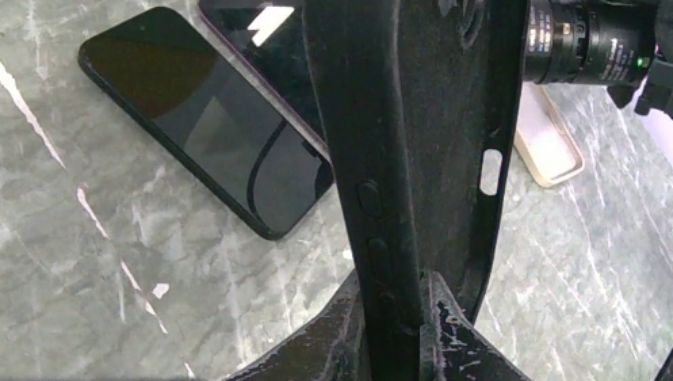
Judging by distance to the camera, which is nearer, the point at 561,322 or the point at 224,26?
the point at 224,26

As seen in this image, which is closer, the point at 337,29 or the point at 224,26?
the point at 337,29

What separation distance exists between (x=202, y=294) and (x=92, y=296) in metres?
0.05

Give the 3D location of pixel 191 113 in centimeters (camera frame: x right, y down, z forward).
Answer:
(-8.0, -4.3, 34.7)

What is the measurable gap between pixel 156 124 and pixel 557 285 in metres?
0.31

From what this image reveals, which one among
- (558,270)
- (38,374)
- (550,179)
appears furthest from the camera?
(550,179)

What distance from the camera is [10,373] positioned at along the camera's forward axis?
0.837 feet

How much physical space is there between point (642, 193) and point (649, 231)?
49 millimetres

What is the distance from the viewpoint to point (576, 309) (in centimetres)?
44.4

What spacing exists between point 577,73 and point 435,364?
336mm

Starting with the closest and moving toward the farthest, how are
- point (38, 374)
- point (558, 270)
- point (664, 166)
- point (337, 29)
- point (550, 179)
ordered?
point (337, 29), point (38, 374), point (558, 270), point (550, 179), point (664, 166)

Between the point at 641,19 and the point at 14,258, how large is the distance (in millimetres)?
367

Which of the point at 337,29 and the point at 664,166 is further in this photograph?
the point at 664,166

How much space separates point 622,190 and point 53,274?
0.51m

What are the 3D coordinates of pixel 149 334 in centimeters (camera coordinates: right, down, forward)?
(-8.6, 6.8, 28.7)

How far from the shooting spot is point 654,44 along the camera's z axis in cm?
35.0

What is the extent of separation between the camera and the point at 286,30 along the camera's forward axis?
1.350 feet

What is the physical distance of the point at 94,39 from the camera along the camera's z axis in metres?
0.34

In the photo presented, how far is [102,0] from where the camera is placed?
363mm

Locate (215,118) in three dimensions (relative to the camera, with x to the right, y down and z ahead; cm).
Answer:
(-6.8, -4.1, 35.4)

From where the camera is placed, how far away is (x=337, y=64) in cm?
7.3

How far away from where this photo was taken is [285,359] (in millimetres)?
90

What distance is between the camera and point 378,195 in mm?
88
